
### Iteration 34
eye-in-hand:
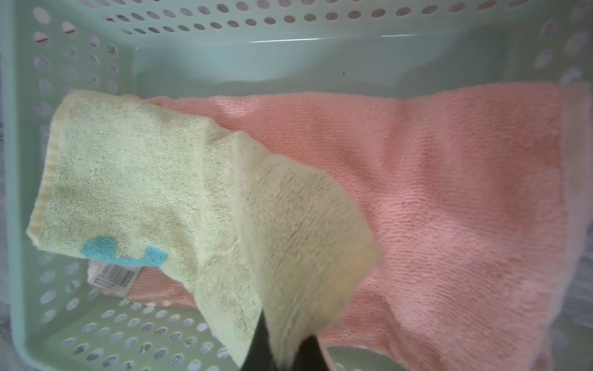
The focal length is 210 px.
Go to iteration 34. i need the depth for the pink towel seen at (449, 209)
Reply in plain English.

It's 0.101 m away.

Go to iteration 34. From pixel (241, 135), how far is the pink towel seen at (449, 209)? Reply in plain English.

Estimated: 0.120 m.


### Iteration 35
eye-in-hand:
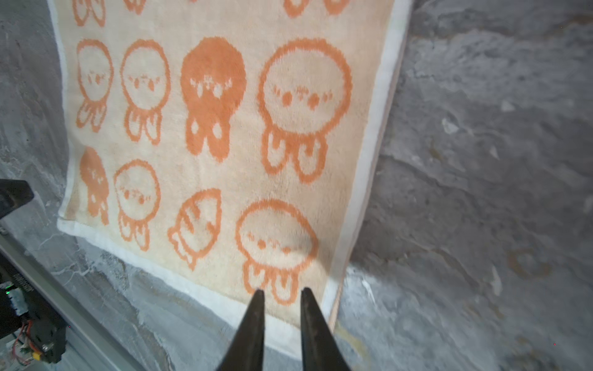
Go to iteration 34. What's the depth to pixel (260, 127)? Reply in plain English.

That's 0.147 m.

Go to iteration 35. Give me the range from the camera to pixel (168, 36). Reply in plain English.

Roughly 0.129 m.

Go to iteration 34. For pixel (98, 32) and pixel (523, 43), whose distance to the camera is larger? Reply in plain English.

Probably pixel (98, 32).

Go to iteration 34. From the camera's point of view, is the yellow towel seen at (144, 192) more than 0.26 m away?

no

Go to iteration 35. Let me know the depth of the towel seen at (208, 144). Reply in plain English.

The camera is 0.129 m from the towel seen at (208, 144).

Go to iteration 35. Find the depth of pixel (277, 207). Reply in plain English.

The depth is 0.118 m.

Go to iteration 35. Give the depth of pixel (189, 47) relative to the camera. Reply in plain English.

Roughly 0.125 m.

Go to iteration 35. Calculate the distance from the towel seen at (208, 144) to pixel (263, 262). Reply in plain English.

That's roughly 0.076 m.

